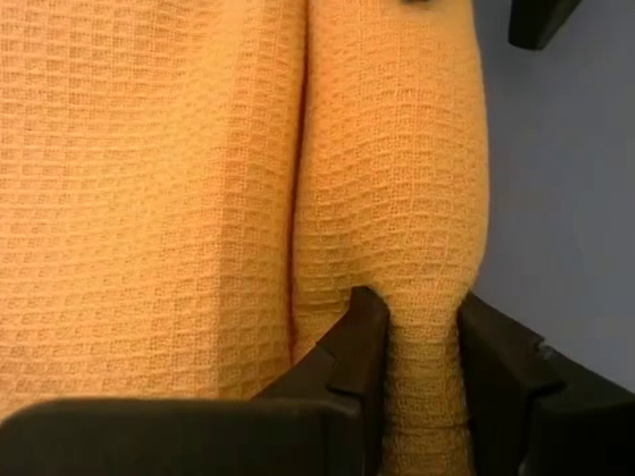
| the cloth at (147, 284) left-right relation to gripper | left |
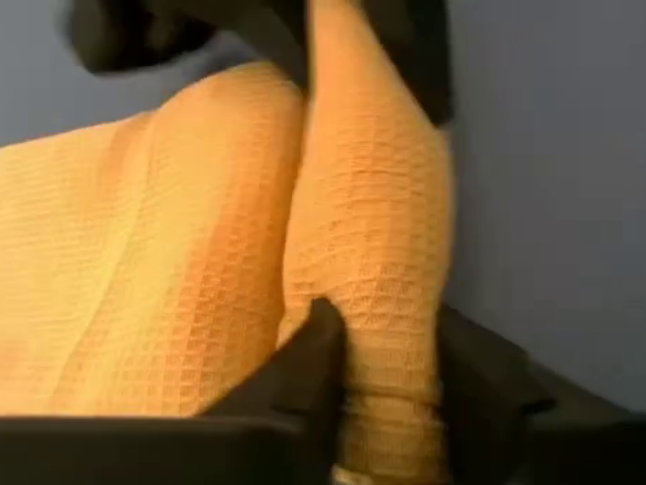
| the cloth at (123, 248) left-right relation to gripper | left |
